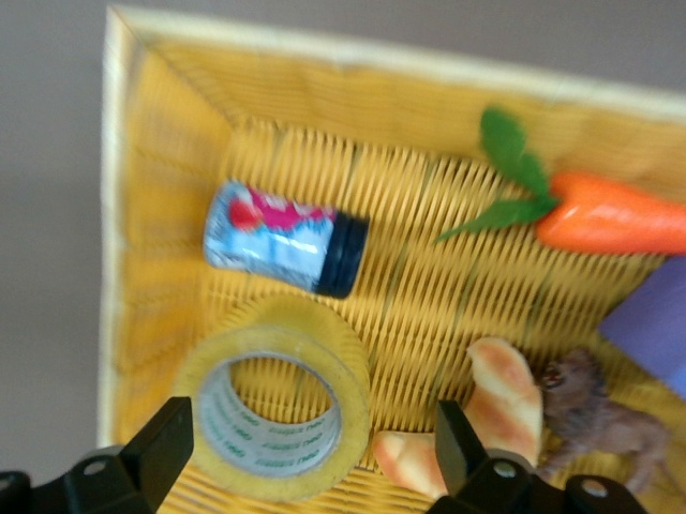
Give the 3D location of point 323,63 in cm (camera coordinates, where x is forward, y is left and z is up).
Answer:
(17.5, 1.0, 8.3)

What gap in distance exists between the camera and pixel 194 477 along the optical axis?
10.70 inches

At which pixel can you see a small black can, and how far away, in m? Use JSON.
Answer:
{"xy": [283, 238], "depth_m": 0.206}

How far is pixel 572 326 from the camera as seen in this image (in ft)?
0.84

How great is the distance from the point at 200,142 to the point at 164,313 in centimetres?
10.0

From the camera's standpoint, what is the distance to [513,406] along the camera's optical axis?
0.24 m

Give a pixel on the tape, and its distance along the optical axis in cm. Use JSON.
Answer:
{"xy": [346, 376], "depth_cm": 21.8}

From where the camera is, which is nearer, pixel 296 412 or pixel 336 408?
pixel 336 408

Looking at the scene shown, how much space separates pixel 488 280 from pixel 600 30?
14.8 centimetres

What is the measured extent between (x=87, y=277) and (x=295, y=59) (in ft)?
0.67

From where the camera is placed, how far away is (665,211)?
21.1cm

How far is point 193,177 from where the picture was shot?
230mm

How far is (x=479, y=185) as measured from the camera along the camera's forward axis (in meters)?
0.24

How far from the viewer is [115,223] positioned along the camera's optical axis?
196 millimetres

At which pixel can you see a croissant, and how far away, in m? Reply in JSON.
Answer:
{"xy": [504, 396], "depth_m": 0.238}

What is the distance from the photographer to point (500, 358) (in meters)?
0.24

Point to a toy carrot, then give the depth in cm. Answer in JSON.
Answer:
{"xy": [611, 214], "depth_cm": 20.7}

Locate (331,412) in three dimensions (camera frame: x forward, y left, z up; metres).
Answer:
(0.262, 0.009, -0.098)

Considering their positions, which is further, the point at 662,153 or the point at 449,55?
the point at 449,55

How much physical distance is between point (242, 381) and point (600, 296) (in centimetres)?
23.5

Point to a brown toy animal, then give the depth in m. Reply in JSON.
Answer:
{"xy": [600, 420], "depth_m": 0.237}

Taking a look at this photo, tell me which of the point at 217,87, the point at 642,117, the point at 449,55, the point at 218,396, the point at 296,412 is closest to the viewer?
the point at 642,117
